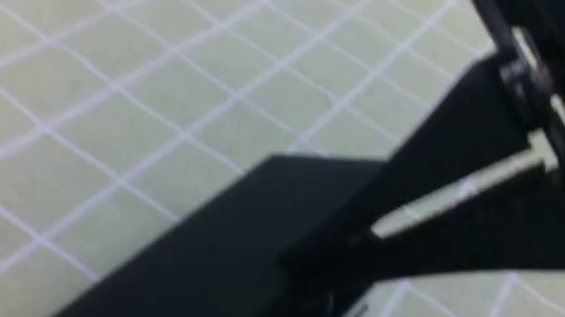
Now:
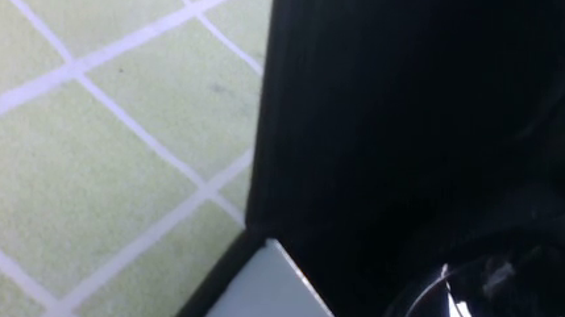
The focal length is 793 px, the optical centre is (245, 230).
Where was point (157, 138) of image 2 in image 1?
out of view
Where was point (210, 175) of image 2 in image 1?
out of view
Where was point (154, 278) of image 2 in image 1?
out of view
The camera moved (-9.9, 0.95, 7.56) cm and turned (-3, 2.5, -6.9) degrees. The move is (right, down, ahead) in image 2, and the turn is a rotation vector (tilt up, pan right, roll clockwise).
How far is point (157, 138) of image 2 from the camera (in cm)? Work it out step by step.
In image 1: out of view, so can't triangulate
Depth by eye ≈ 17.1 cm
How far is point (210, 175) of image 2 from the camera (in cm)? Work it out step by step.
In image 1: out of view, so can't triangulate
Depth by eye ≈ 17.2 cm
